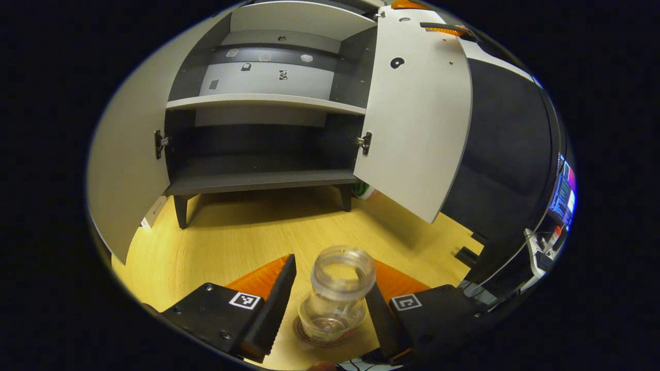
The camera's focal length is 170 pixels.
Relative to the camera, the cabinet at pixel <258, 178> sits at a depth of 12.7 in.
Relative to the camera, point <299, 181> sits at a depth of 13.3 in.
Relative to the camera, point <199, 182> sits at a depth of 10.4 in.
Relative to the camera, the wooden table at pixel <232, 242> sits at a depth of 11.3 in.
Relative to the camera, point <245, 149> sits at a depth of 18.7 in.
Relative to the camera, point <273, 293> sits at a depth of 3.1 in.
